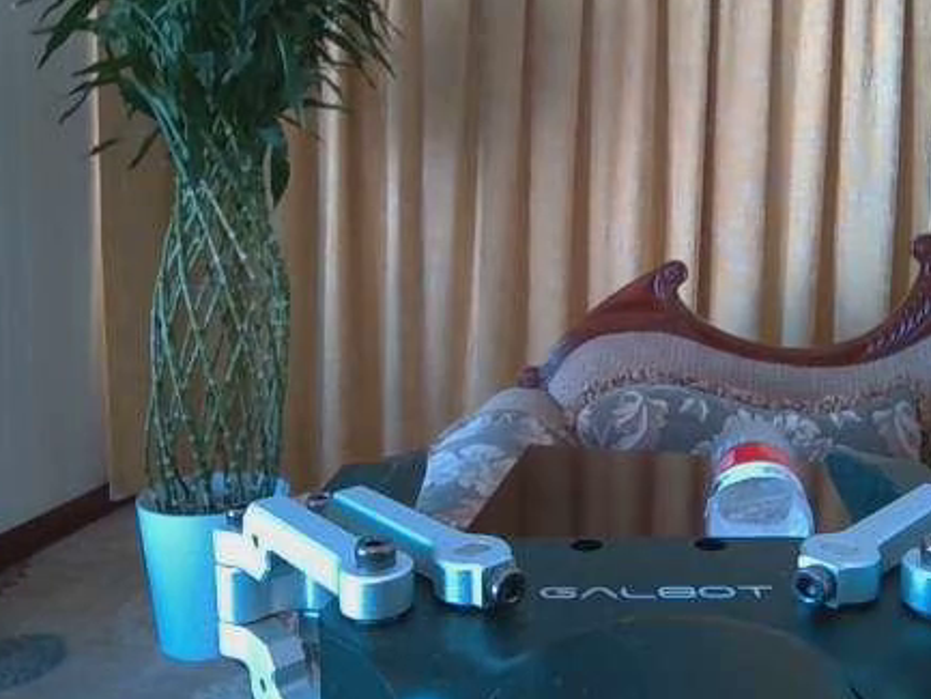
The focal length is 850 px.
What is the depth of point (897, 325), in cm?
188.3
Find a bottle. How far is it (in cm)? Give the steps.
Location: (757, 500)
Endpoints: (712, 480), (800, 480)
Size in the image = 800 − 712 = 88 px
Physical size ≈ 5.7 cm
Distance from the camera = focal length × physical size ÷ size in the image = 850 × 5.7 ÷ 88 = 55.1 cm
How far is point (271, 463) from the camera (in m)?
1.97
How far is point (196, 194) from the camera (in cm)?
185.6
